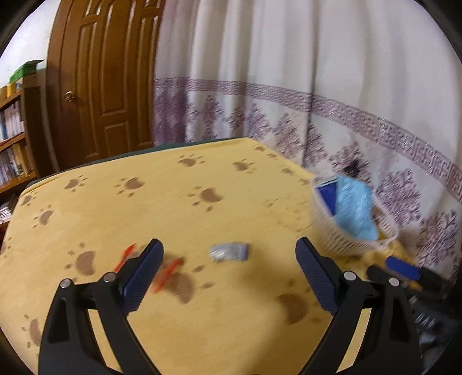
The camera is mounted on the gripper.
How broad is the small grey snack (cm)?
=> 2.4 cm
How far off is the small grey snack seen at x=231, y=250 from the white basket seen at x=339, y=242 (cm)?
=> 15.1 cm
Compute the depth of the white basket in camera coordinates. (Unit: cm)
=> 20.4 cm
